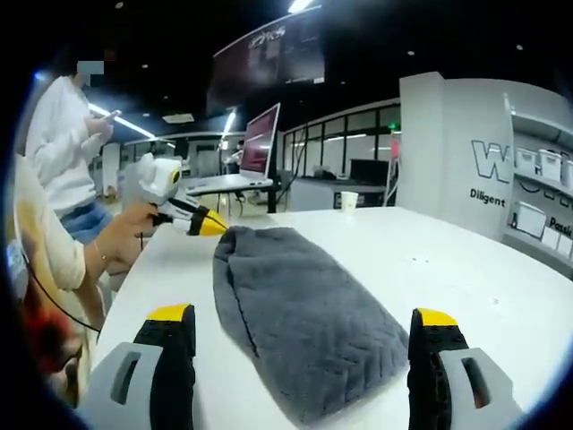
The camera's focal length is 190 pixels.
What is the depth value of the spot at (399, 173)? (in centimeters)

Depth: 235 centimeters.

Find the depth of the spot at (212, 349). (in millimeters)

153 millimeters or so.

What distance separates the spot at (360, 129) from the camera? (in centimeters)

Estimated at 370 centimeters.

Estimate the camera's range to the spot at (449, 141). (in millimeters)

Estimated at 1662 millimeters.

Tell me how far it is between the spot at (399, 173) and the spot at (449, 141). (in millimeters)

904 millimeters or so.

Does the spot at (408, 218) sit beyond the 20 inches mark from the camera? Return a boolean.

True

